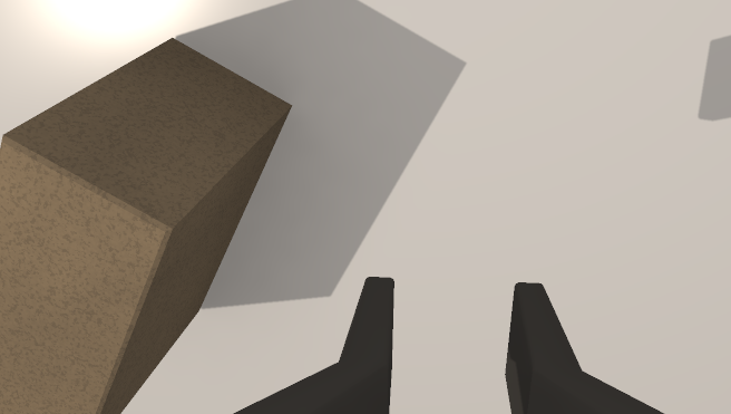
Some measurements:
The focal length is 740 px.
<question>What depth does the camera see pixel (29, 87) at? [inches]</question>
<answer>8.0 in</answer>
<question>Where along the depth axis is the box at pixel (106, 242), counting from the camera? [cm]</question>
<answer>13.7 cm</answer>
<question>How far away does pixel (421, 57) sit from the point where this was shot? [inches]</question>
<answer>6.7 in</answer>
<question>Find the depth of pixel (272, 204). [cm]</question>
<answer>20.1 cm</answer>
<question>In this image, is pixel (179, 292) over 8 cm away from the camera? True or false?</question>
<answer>True</answer>
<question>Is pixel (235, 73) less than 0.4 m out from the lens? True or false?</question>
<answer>True</answer>
